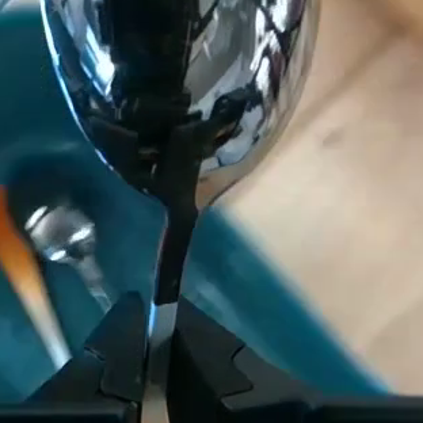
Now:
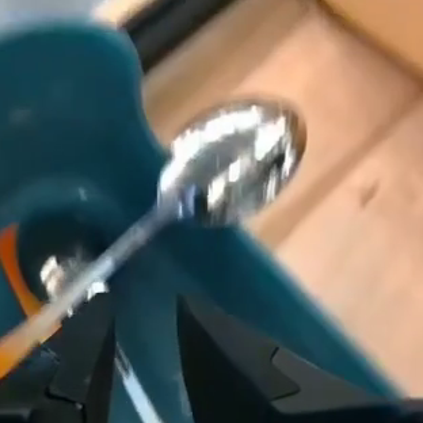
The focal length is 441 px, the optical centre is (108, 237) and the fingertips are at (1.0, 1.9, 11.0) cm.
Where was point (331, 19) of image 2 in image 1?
out of view
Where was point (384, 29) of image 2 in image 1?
out of view
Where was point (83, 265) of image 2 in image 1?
[66, 215]
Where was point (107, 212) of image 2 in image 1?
[86, 163]
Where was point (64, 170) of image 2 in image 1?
[42, 128]
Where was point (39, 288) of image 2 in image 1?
[28, 233]
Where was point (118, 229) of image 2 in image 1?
[97, 181]
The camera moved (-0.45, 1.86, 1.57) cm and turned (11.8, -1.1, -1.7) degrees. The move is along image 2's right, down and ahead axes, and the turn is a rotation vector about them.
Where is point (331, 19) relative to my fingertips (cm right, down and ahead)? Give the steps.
In image 1: out of view, so can't triangulate
Depth ≈ 21.3 cm
Right of the camera ≈ 10.9 cm
Down from the camera ≈ -10.7 cm
From the fingertips = (right, down, depth) - fingertips = (10.9, -10.7, 21.3) - (1.0, 1.9, 11.0) = (9.9, -12.6, 10.3) cm
Between the fingers? no
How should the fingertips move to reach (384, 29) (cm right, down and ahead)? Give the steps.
In image 1: out of view, so can't triangulate
Depth ≈ 19.7 cm
Right of the camera ≈ 12.5 cm
Down from the camera ≈ -9.5 cm
From the fingertips = (right, down, depth) - fingertips = (12.5, -9.5, 19.7) - (1.0, 1.9, 11.0) = (11.5, -11.4, 8.7) cm
Between the fingers? no
